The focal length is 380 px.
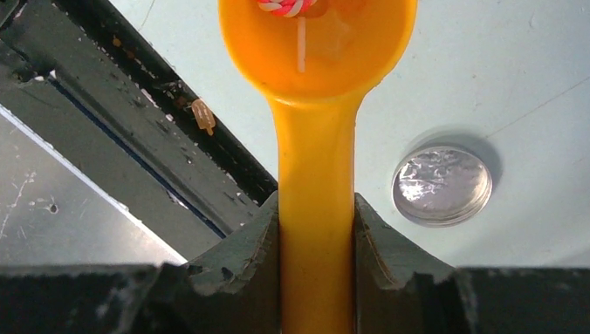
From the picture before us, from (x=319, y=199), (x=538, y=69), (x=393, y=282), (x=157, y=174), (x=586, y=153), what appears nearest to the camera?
(x=393, y=282)

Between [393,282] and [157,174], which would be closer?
[393,282]

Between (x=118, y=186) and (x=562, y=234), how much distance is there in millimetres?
437

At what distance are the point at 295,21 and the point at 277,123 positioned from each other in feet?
0.097

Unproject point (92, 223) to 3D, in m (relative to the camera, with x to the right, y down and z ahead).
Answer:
(-0.216, 0.060, 0.417)

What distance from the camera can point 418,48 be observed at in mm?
274

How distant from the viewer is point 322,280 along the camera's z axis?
0.110m

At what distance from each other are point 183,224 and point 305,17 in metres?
0.333

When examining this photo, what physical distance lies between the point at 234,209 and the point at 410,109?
19.6 centimetres

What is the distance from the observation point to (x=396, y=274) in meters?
0.070

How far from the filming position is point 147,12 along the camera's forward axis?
0.946 feet

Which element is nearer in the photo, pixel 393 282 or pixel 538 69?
pixel 393 282

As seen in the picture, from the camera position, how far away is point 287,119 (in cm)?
10.9

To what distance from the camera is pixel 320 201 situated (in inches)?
4.27

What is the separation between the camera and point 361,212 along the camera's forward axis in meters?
0.113

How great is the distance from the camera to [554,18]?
0.249 metres

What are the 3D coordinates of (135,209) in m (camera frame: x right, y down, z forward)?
(-0.162, 0.043, 0.396)

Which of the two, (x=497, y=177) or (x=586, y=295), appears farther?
(x=497, y=177)

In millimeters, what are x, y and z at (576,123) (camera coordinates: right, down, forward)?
(228, -35, 288)

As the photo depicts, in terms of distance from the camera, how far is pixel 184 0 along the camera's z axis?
0.279m

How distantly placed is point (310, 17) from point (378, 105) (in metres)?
0.208

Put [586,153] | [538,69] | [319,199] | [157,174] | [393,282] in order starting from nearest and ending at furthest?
[393,282], [319,199], [538,69], [586,153], [157,174]

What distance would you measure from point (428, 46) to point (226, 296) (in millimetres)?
265
